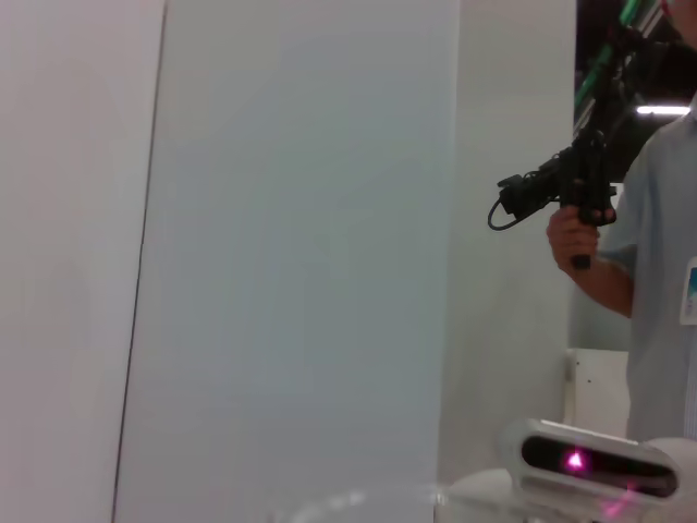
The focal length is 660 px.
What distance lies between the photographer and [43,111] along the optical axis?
63.2cm

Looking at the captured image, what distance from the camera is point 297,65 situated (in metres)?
0.862

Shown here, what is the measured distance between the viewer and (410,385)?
31.48 inches

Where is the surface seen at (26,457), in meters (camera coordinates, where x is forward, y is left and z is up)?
(0.625, 0.293, -0.180)

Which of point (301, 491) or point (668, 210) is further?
point (668, 210)

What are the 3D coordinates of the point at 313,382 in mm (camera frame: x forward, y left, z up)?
(803, 34, -144)

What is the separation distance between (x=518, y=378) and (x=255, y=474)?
1205 mm

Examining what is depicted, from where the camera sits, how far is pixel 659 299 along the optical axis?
3.388 ft

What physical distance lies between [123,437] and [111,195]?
29.1cm

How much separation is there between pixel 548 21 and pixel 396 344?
60.23 inches

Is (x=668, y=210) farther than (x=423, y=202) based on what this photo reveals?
Yes

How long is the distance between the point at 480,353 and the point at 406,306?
1104 millimetres

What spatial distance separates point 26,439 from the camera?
2.047ft

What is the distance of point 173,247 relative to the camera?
2.752 feet

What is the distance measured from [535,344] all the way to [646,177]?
0.839 meters

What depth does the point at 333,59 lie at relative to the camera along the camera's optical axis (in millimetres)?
861

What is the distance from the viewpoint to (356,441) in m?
0.790

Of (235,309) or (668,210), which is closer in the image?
(235,309)

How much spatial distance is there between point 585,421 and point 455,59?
45.63 inches

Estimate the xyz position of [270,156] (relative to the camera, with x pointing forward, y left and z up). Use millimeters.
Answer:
(848, 90, 138)

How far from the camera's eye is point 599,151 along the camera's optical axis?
0.954 m
